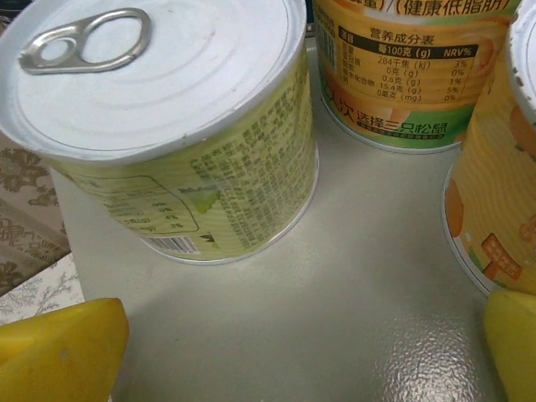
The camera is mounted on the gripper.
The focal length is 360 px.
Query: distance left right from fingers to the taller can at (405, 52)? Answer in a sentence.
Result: To be in line with the taller can at (405, 52), the fingertips should slide 2.6 cm to the right.
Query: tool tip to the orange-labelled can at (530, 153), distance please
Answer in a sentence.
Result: The gap from the gripper tips to the orange-labelled can at (530, 153) is around 6.4 cm.
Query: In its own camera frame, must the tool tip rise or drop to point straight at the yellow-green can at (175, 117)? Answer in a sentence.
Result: For pointing at the yellow-green can at (175, 117), the required shift in the wrist image is up.
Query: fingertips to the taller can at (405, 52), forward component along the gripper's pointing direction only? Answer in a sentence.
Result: Depth-wise, along the approach, the taller can at (405, 52) lies in front of the fingers by 3.0 cm.
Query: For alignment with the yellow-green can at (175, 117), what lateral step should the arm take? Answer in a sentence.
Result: The lateral offset of the yellow-green can at (175, 117) from the gripper fingertips is 2.5 cm to the left.
